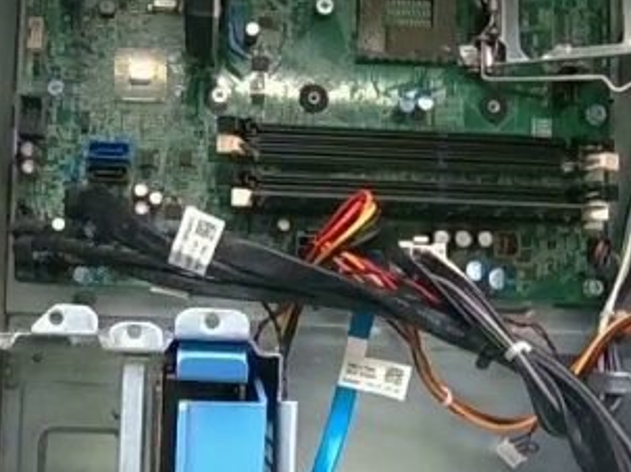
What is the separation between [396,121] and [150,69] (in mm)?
104

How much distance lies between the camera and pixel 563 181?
351 mm

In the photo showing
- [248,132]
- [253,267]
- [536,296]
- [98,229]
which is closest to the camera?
[253,267]

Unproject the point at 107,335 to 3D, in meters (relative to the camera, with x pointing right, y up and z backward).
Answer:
(-0.049, -0.023, -0.189)

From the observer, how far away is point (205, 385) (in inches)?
7.69

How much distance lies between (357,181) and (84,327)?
0.171 m

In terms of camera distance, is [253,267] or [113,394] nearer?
[253,267]

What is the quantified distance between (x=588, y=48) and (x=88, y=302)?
227 mm

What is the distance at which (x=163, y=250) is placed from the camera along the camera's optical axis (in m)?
0.267

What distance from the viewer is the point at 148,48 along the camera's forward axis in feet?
1.118

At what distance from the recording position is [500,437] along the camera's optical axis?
0.364 m

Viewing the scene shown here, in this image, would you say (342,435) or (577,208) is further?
(577,208)

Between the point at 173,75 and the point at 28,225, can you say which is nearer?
the point at 28,225

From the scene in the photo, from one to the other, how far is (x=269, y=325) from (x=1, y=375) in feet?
0.408

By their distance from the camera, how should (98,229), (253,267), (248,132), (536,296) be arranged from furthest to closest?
(536,296) > (248,132) > (98,229) > (253,267)

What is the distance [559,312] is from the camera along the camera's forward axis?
362mm

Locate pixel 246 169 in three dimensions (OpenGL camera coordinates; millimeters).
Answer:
(-28, 26, -333)

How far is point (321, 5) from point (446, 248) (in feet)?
0.373

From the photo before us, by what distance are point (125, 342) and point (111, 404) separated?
162mm

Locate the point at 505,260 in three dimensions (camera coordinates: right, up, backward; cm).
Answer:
(7.7, -1.1, -35.5)

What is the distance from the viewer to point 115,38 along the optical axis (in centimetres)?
33.9

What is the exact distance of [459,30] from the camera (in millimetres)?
363

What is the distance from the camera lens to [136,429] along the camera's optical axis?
0.625ft
